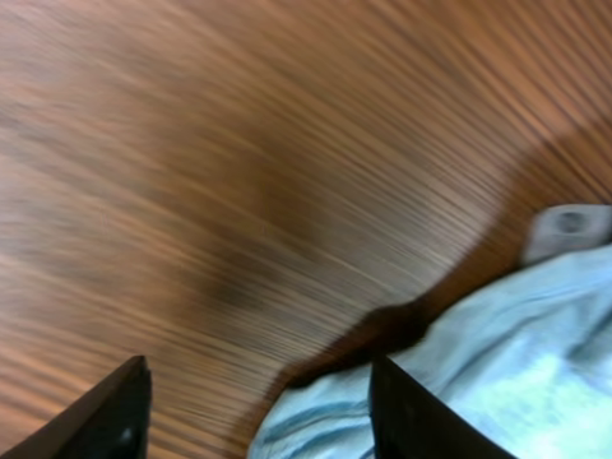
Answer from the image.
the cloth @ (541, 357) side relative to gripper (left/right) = right
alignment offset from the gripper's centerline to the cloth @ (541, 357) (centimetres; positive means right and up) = (9.4, -2.6)
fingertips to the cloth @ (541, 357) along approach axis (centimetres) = 3.4
